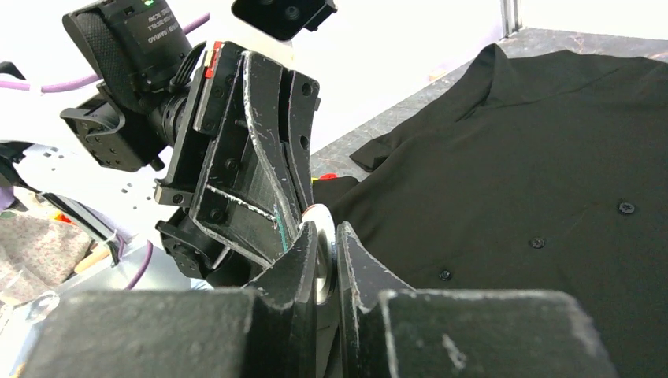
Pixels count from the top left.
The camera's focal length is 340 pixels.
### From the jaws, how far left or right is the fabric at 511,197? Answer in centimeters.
22.1 right

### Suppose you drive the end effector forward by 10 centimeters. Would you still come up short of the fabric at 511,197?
yes

